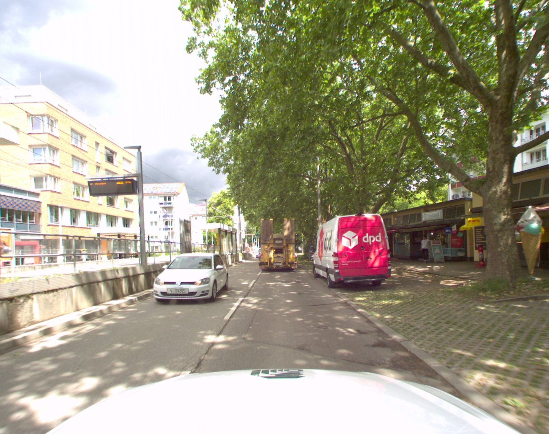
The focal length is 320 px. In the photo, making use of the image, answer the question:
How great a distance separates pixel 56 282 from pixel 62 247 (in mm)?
18793

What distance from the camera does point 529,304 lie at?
6992 millimetres

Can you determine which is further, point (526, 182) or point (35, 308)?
point (526, 182)

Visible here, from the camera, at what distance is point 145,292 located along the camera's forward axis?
417 inches

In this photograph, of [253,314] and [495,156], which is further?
[495,156]

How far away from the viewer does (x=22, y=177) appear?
98.9ft

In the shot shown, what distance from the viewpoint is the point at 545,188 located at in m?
13.5

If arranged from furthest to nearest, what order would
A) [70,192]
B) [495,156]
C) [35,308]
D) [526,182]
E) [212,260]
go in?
[70,192], [526,182], [212,260], [495,156], [35,308]

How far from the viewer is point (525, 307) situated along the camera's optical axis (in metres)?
6.74

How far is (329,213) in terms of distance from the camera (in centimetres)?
3129

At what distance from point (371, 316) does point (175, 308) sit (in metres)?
4.95

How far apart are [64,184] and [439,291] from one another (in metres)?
34.8

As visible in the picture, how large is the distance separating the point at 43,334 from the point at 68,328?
1.80 feet

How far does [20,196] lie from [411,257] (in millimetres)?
32690

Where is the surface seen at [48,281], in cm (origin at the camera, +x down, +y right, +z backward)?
(130, -457, -637)

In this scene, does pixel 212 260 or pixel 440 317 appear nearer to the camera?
pixel 440 317

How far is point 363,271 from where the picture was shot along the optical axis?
10.6 metres

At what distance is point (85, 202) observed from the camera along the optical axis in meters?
35.4

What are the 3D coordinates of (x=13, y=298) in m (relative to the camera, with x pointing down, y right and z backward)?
(1.43, -4.61, -5.54)

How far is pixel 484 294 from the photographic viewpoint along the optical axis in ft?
27.2

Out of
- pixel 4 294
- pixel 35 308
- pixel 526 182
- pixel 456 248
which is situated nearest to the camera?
pixel 4 294

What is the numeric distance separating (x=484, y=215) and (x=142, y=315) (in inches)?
379

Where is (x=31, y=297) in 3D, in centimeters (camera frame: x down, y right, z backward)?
(151, -460, -593)
